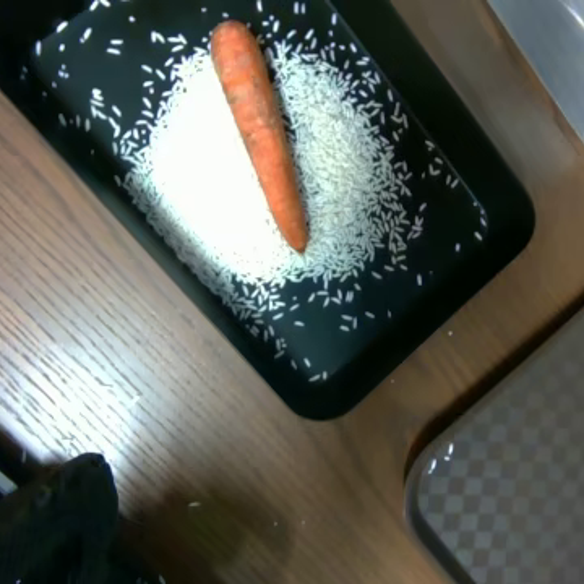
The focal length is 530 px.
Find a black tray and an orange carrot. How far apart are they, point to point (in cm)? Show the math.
Black tray: pixel (477, 201), depth ≈ 34.4 cm
Orange carrot: pixel (240, 65), depth ≈ 28.1 cm
Gap in the image plane ≈ 15.4 cm
Depth gap = 34.4 − 28.1 = 6.3 cm
Straight-line distance = √(gap in the image plane² + depth gap²) = √(15.4² + 6.3²) = 16.6 cm
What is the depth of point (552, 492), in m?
0.371
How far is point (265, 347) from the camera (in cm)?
31.7
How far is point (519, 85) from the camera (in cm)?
35.2
